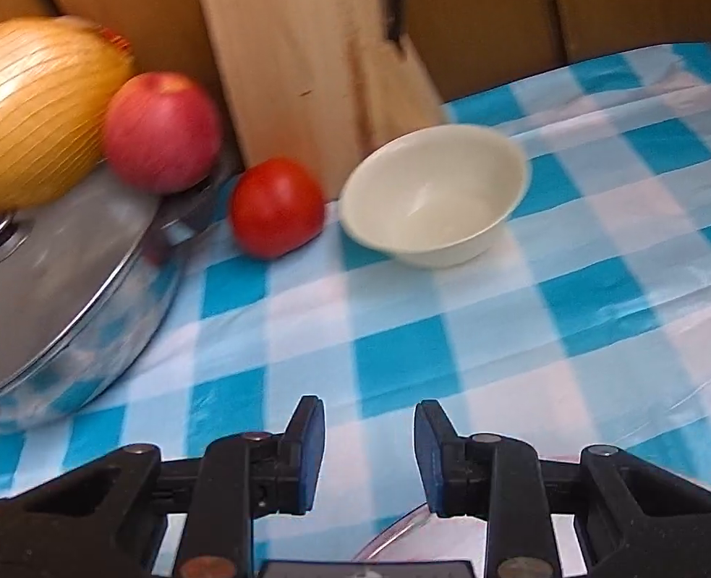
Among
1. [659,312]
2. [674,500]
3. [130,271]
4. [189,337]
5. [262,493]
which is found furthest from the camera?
[189,337]

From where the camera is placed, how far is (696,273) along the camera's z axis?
0.860ft

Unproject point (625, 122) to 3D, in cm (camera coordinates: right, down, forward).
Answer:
(20.7, -12.8, 36.4)

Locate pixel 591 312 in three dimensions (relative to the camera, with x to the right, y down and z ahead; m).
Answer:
(0.128, 0.013, 0.273)

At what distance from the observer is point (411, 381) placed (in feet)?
0.937

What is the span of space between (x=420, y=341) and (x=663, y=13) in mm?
377

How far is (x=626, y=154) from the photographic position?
0.342 m

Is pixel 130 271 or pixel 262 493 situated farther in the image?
pixel 130 271

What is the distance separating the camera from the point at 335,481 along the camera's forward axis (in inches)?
10.27

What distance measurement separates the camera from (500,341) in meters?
0.282

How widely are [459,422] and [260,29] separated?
264mm

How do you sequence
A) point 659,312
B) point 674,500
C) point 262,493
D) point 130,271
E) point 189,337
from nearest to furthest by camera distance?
point 674,500
point 262,493
point 659,312
point 130,271
point 189,337

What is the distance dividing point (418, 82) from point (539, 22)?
0.459 ft

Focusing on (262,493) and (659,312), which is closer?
(262,493)

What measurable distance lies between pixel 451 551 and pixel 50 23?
0.403 metres

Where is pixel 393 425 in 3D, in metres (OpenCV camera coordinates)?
(0.020, 0.070, 0.272)

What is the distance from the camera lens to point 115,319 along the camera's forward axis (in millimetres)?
318

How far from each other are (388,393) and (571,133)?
24.4 cm

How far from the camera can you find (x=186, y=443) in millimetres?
309

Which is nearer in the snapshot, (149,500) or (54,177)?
(149,500)

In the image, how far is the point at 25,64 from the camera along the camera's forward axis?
0.930ft

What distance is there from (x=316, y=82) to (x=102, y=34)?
17.9 cm

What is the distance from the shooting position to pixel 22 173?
1.021 ft
